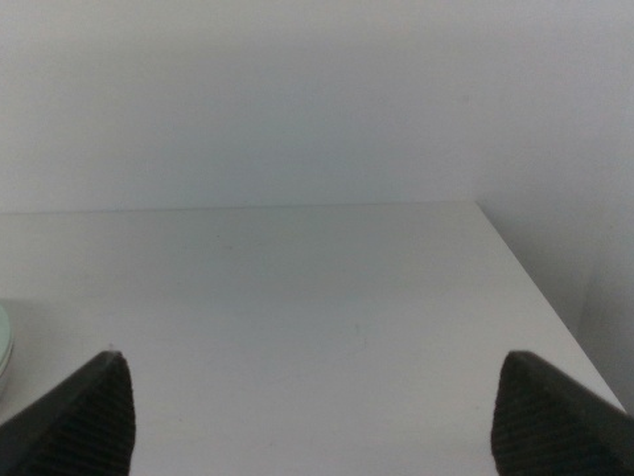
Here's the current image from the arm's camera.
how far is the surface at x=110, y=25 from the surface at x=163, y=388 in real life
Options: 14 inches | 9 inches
14 inches
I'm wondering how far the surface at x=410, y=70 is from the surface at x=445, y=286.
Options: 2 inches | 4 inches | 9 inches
9 inches
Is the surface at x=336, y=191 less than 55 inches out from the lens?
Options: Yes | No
Yes
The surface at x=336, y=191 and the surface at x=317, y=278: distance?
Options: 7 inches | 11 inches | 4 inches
7 inches
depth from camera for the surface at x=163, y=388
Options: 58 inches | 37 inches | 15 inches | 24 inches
15 inches
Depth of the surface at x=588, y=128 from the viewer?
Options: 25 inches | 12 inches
25 inches
